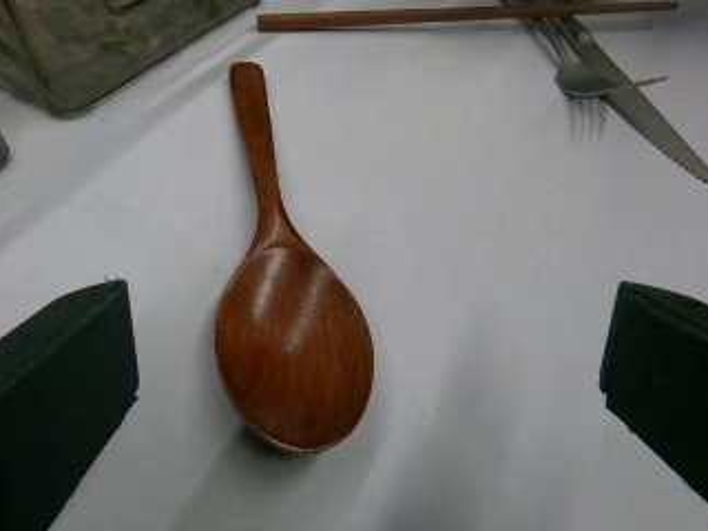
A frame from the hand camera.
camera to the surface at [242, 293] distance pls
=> Approx. 134 millimetres
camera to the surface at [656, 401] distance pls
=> Approx. 77 millimetres
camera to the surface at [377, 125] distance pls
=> Approx. 215 millimetres
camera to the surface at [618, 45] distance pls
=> Approx. 289 millimetres
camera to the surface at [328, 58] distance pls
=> Approx. 246 millimetres
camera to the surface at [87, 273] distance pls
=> Approx. 148 millimetres
